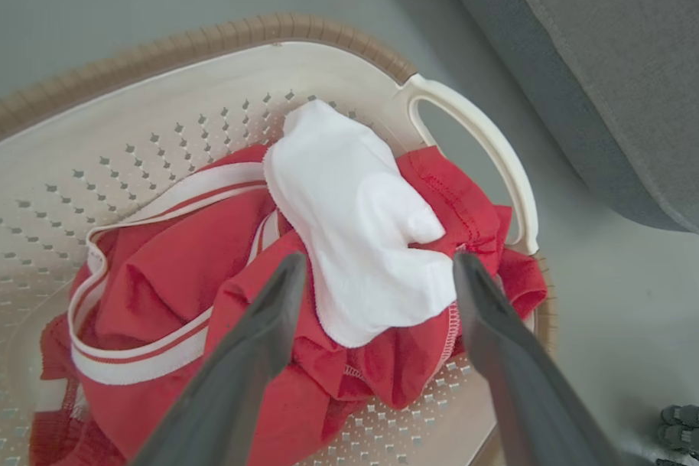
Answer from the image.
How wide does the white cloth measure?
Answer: 6.6 cm
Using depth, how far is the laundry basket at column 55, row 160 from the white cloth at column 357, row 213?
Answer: 12.5 cm
